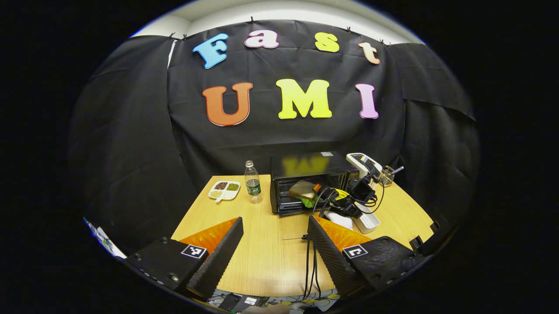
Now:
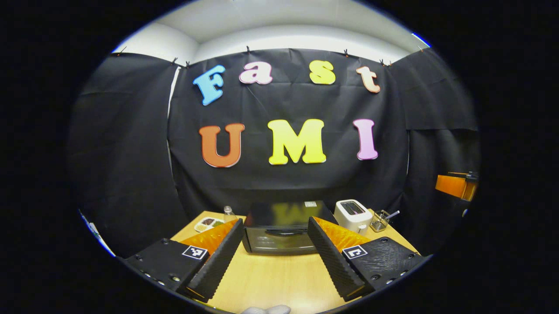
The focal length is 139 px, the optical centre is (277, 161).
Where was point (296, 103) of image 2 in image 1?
[303, 65]
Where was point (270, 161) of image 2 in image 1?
[280, 116]
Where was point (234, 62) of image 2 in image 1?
[237, 30]
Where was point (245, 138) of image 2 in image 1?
[253, 95]
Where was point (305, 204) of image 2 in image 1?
[322, 154]
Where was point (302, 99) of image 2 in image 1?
[308, 62]
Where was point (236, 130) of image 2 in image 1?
[244, 88]
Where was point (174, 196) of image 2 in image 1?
[179, 164]
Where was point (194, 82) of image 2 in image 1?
[194, 49]
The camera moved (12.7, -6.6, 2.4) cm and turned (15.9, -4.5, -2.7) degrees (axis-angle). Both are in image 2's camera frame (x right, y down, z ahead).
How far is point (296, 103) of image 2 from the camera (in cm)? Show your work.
In image 1: (303, 65)
Lens distortion: too large to triangulate
Depth ≈ 76.7 cm
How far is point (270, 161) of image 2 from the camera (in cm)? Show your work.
In image 1: (280, 116)
Lens distortion: too large to triangulate
Depth ≈ 80.7 cm
